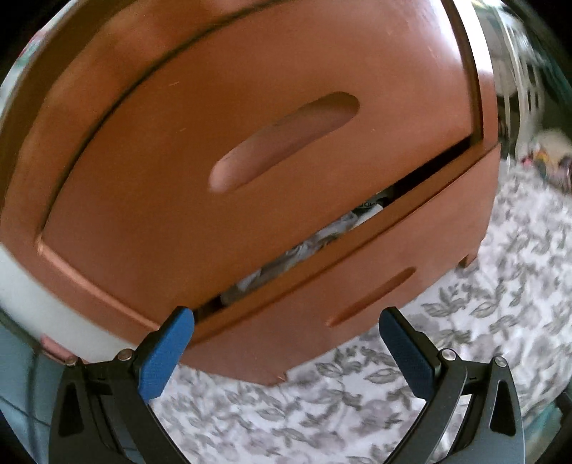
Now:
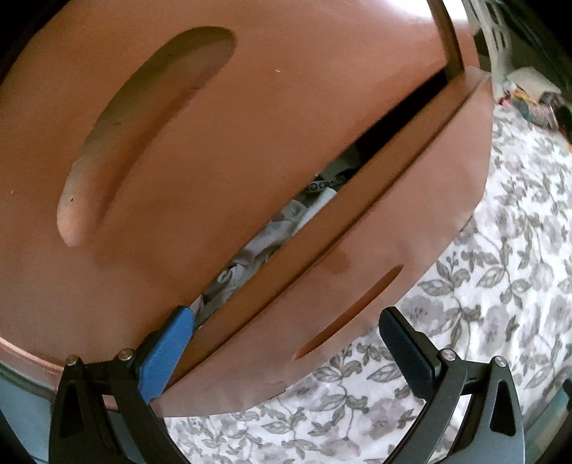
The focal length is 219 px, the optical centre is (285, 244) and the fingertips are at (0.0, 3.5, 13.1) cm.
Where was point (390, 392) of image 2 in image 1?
[382, 394]
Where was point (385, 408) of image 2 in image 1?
[375, 408]
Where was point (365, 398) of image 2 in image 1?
[360, 396]
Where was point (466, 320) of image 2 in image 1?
[457, 341]
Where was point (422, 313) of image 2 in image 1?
[420, 329]
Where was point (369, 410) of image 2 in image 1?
[361, 408]
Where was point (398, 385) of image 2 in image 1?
[391, 388]
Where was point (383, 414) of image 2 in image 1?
[373, 413]
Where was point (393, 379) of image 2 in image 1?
[388, 382]
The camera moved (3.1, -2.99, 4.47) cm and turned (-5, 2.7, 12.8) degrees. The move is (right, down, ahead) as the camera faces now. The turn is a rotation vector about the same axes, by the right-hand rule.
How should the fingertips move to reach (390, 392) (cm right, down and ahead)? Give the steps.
In image 1: (382, 394)
Lens distortion: too large to triangulate
Depth ≈ 18.9 cm
Right of the camera ≈ 12.1 cm
Down from the camera ≈ 17.1 cm
Offset = (right, down, depth) - fingertips = (12.1, 17.1, 18.9) - (0.0, 3.5, 13.1) = (12.1, 13.6, 5.8) cm
Between the fingers? no
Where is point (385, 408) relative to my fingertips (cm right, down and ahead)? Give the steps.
In image 1: (375, 408)
Lens distortion: too large to triangulate
Depth ≈ 18.1 cm
Right of the camera ≈ 11.6 cm
Down from the camera ≈ 19.1 cm
Offset = (right, down, depth) - fingertips = (11.6, 19.1, 18.1) - (0.0, 3.5, 13.1) = (11.6, 15.6, 5.0) cm
Between the fingers? no
